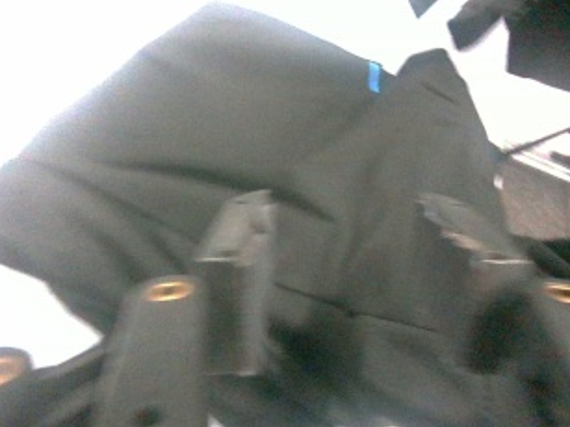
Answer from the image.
> i need the depth for the dark cloth at pixel (238, 145)
approx. 19.3 centimetres
> Find the distance between the spot at (312, 245) and the camera.
approx. 17.2 centimetres
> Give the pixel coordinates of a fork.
no fork in view
